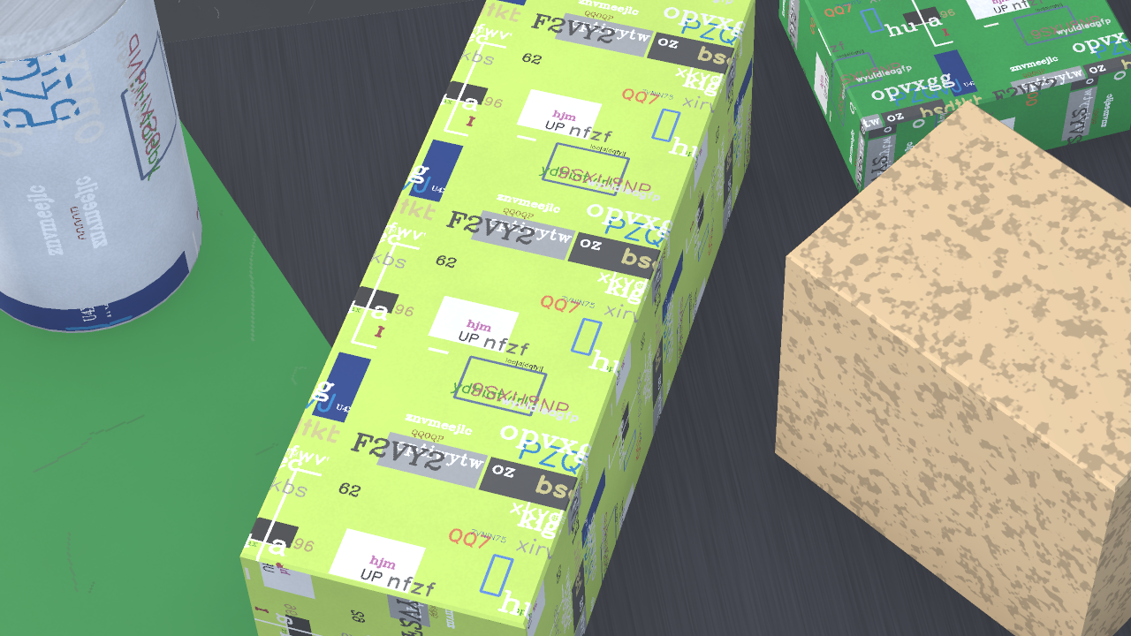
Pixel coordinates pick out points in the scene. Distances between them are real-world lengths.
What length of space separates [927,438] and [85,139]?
0.230m

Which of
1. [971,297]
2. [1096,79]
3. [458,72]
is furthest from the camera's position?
[1096,79]

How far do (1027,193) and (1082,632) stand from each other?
0.110 m

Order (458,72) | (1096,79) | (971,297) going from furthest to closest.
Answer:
1. (1096,79)
2. (458,72)
3. (971,297)

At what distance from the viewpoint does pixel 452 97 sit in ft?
2.393

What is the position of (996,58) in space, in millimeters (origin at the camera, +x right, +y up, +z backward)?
(124, 75, -787)

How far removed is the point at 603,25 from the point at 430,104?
96mm

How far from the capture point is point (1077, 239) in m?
0.673

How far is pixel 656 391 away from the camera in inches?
28.92

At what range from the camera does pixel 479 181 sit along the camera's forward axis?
2.334 ft

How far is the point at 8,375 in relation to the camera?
0.766 meters

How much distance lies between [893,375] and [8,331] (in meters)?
0.261

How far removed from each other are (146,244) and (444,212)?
0.097 meters

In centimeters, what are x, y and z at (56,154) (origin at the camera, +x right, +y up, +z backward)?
(-13.2, 4.3, -70.9)

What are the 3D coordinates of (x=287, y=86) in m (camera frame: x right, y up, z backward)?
(-0.084, 0.070, -0.829)

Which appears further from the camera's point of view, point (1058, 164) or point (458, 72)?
point (458, 72)

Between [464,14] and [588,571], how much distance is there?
221 millimetres

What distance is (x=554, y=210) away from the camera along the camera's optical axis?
2.313ft

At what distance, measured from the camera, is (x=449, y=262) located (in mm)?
696

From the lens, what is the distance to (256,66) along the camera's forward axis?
834 mm

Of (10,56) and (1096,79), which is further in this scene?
(1096,79)

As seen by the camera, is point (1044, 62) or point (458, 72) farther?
point (1044, 62)

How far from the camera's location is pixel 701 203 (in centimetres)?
73.8
